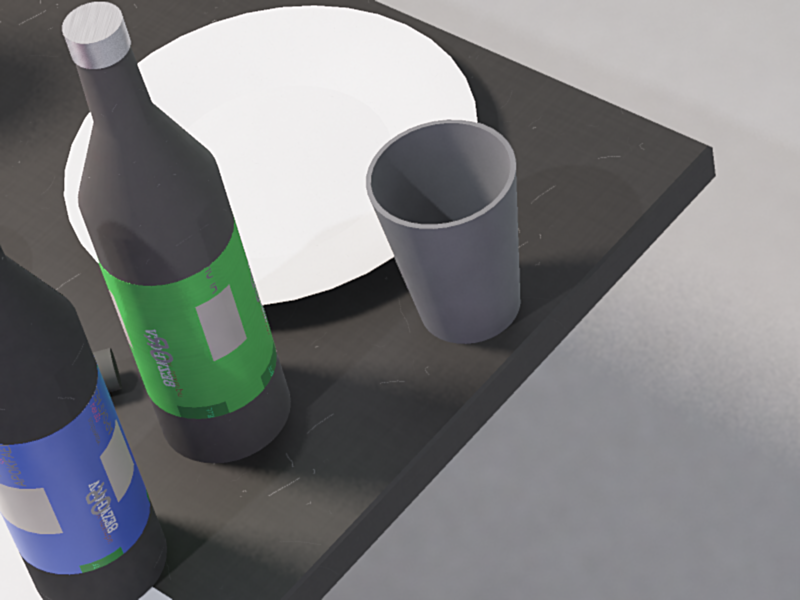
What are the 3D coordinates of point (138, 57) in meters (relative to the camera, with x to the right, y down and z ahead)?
(-0.171, -0.159, 1.723)

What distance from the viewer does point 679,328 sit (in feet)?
8.633

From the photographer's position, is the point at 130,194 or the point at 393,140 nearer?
the point at 130,194

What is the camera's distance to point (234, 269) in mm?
1394

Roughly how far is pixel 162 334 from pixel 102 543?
0.115 meters

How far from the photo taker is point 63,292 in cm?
159.1

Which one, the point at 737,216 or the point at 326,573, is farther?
the point at 737,216

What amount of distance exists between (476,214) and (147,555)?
0.255 meters

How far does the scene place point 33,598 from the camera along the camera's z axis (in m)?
1.437

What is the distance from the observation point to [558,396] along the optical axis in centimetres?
259.9

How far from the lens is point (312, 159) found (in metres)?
1.625

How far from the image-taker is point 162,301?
1379 millimetres

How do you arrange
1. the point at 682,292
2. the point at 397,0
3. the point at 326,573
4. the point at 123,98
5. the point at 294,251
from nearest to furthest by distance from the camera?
the point at 123,98, the point at 326,573, the point at 294,251, the point at 682,292, the point at 397,0

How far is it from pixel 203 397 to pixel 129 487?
80 mm

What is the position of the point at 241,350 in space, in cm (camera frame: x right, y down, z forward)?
(-8.6, 2.7, 142.6)

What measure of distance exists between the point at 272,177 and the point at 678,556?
37.21 inches

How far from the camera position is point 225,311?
1401 millimetres
